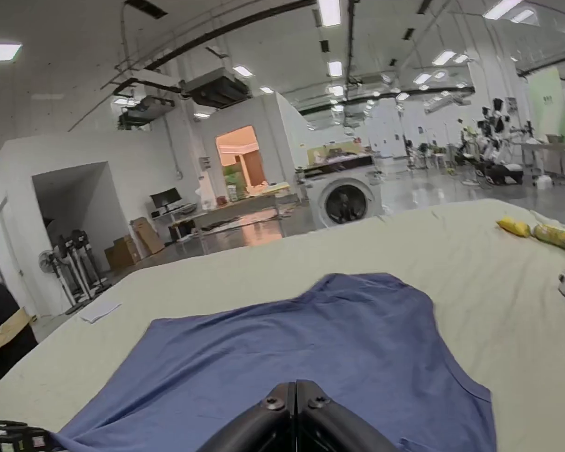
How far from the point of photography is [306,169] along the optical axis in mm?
2147

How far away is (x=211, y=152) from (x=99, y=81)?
4166 mm

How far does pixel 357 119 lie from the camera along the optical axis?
7.86m

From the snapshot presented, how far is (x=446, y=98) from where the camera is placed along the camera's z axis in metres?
6.66

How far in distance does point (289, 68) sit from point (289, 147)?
11.845 feet

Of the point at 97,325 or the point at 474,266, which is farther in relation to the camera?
the point at 97,325

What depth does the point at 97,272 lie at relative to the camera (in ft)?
13.25

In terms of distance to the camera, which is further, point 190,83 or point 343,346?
point 190,83

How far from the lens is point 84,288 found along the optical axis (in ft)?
11.62

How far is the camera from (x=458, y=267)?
0.51 meters

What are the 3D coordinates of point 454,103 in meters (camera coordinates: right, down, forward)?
(5.166, -4.050, 6.568)

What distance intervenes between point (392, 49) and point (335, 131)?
3644 millimetres

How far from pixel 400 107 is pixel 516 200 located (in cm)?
565.8

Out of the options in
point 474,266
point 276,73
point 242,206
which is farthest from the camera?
point 276,73

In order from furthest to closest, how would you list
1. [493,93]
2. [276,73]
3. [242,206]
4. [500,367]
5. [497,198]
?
1. [276,73]
2. [493,93]
3. [497,198]
4. [242,206]
5. [500,367]

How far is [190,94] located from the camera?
5586mm

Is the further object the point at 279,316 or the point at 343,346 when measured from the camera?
the point at 279,316

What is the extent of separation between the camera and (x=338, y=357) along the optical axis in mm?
369

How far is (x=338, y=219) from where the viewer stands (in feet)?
7.30

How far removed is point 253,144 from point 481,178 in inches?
227.52

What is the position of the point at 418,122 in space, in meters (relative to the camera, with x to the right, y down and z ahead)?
(4.092, -3.363, 7.163)

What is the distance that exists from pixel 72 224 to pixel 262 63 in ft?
24.77

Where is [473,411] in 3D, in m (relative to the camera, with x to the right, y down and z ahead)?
(0.217, 0.200, 0.192)
